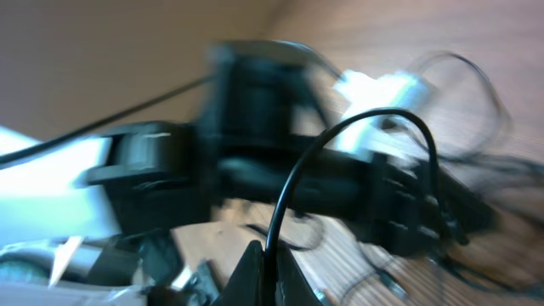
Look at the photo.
What distance separates pixel (323, 47) from the camera? Reply in plain English. The depth is 57.0 cm.
What distance separates pixel (446, 46) from the camera? Reply in plain English. The depth is 36.9 cm.
What distance separates pixel (26, 216) from the camera? Reply in plain English. The depth is 16.3 cm.
